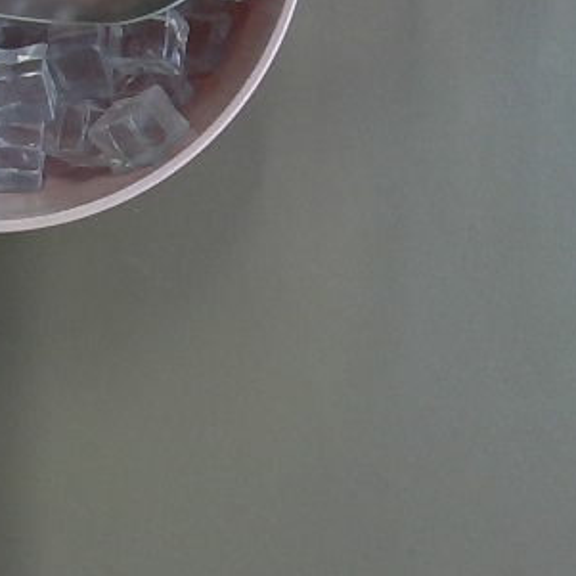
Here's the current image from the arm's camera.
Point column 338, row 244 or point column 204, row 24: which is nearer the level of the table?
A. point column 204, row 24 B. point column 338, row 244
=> B
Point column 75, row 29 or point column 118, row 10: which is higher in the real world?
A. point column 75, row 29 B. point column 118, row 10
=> B
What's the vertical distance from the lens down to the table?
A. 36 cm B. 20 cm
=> A
